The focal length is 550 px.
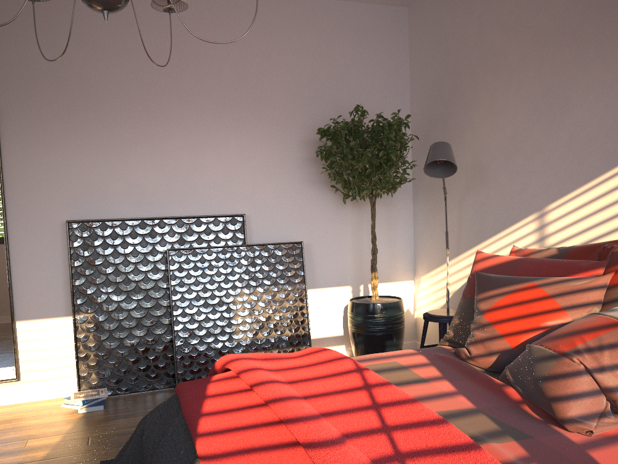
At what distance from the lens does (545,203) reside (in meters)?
3.28

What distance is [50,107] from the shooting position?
3778 millimetres

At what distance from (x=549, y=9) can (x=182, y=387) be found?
2.88m

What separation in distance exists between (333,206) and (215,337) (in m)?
1.42

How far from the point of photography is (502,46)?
3603mm

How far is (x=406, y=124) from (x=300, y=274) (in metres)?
1.36

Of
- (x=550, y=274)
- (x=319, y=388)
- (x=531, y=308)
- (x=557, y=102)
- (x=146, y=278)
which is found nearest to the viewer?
(x=319, y=388)

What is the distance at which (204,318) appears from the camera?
3915 millimetres

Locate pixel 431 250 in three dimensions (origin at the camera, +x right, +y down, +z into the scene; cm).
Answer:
(100, 15, 448)

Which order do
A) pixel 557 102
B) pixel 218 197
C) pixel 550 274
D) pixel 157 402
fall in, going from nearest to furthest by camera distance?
pixel 550 274, pixel 557 102, pixel 157 402, pixel 218 197

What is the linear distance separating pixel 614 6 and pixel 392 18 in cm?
211

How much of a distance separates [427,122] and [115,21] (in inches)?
96.4

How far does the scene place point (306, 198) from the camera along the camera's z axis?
4406mm

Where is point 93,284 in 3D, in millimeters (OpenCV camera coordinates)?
(-1498, 363, 3775)

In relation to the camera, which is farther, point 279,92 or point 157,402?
point 279,92

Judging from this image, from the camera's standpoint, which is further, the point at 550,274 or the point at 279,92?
the point at 279,92

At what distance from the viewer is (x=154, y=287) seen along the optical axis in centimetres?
391

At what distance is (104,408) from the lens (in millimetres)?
3532

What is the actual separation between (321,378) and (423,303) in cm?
275

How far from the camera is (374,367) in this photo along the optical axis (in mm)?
2277

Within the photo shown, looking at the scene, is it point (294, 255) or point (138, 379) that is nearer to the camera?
point (138, 379)

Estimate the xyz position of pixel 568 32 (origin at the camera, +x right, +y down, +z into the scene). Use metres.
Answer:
(1.43, -1.10, 3.09)

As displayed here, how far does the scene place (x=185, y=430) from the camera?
6.41 ft
